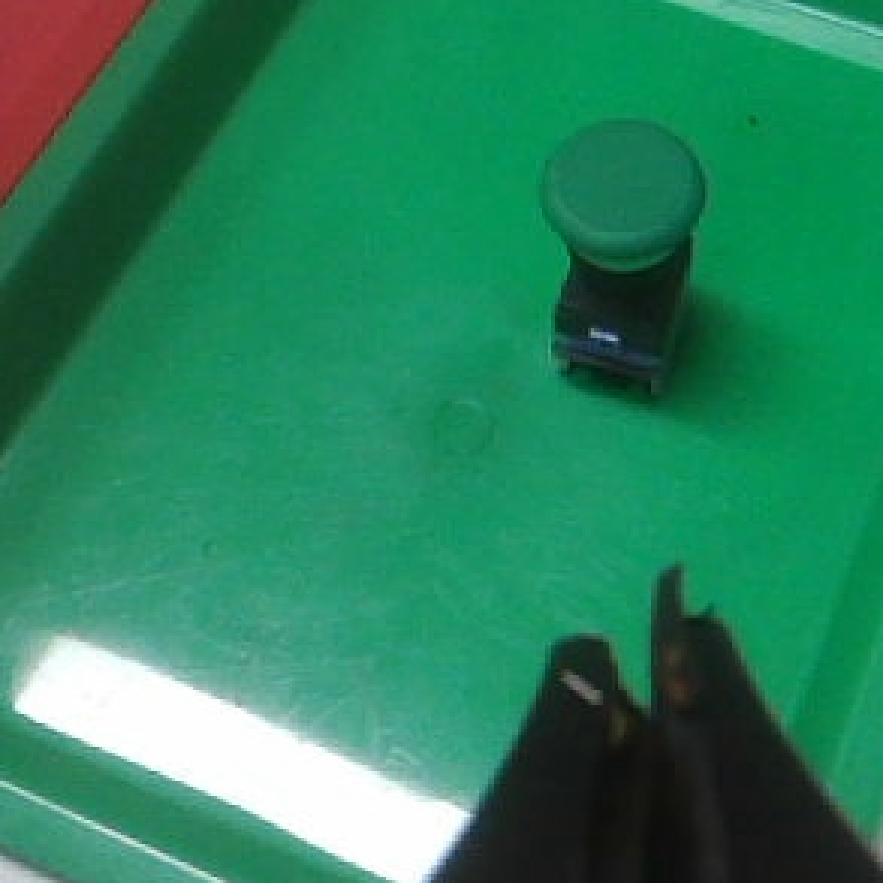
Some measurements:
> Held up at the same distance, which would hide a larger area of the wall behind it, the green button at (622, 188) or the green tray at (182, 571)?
the green tray
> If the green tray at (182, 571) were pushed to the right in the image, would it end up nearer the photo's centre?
yes
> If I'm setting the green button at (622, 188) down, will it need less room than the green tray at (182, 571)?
yes
